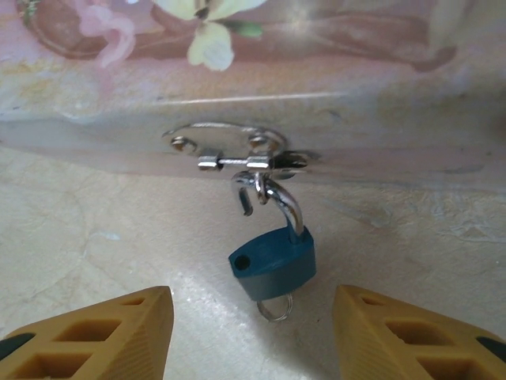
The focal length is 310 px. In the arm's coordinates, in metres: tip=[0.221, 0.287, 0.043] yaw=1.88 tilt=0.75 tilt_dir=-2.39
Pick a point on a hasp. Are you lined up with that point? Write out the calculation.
Hasp: at (233, 146)
Spot straight below the gripper: (253, 300)
Offset right in the image ~ 0.014 m, after correcting for the viewing angle (in raw pixels, the point is left of the landing spot)
Offset up in the image ~ 0.033 m
Image right, in the arm's axes = (cos(yaw), sin(yaw)) = (cos(1.88), sin(1.88)) = (-0.304, 0.953)
Image up, in the arm's axes = (-sin(yaw), cos(yaw)) = (-0.953, -0.304)
Move = offset right * image right + offset up * image up = 0.014 * (-0.304, 0.953) + 0.033 * (-0.953, -0.304) = (-0.036, 0.003) m
New position = tip + move = (0.221, 0.287) + (-0.036, 0.003) = (0.185, 0.290) m
Distance to move = sqrt((-0.036)**2 + 0.003**2) = 0.036 m
Lined up (within 0.02 m)? 0.036 >= 0.02, so no
